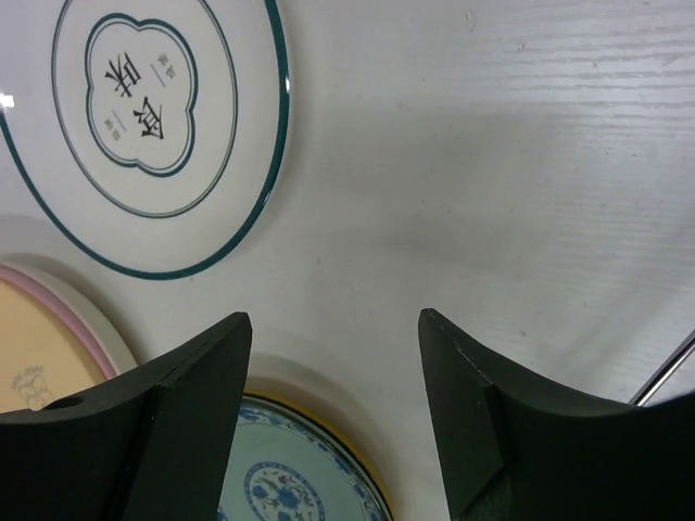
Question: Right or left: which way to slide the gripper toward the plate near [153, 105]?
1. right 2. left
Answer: 2. left

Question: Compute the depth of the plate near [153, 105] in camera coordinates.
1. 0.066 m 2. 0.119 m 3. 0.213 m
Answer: 3. 0.213 m

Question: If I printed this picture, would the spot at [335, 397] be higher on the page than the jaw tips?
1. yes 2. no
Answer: 2. no

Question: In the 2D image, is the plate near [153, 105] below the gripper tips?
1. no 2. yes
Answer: 1. no

